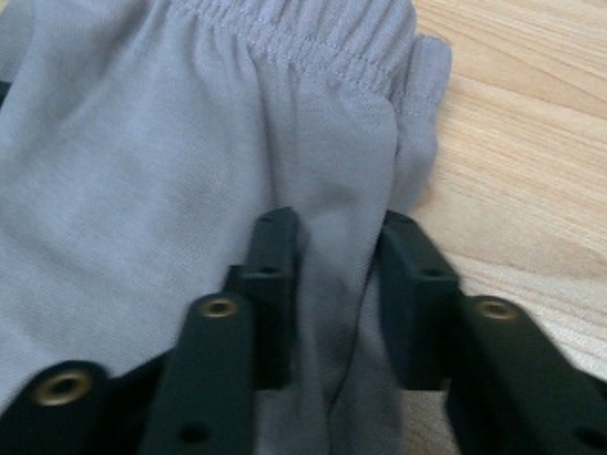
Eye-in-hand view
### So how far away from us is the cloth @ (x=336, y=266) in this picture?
It's 9.2 cm away.

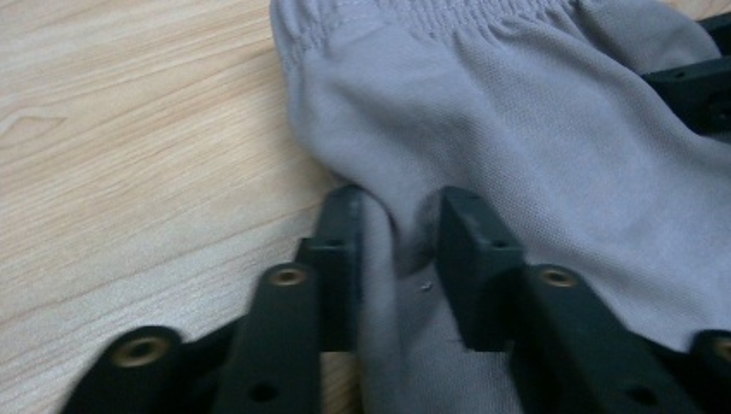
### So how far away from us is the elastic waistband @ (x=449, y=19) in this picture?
It's 15.2 cm away.

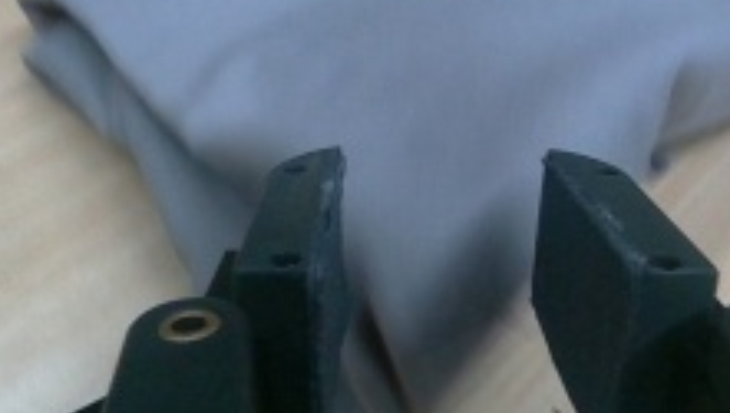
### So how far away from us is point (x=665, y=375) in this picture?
It's 7.7 cm away.

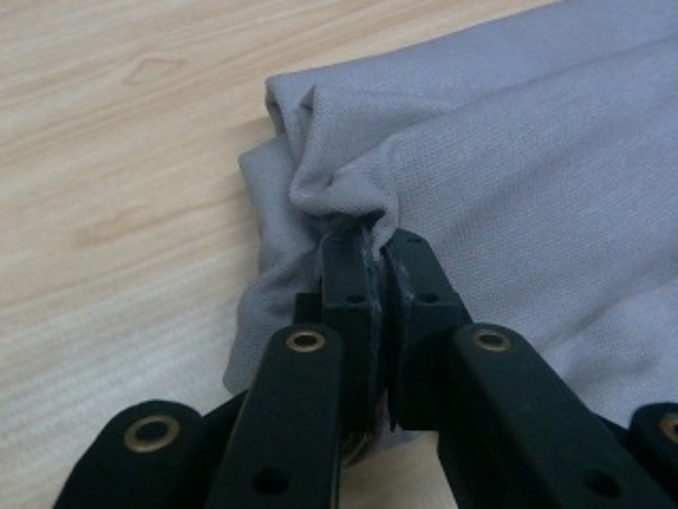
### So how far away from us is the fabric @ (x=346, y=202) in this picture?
It's 9.9 cm away.

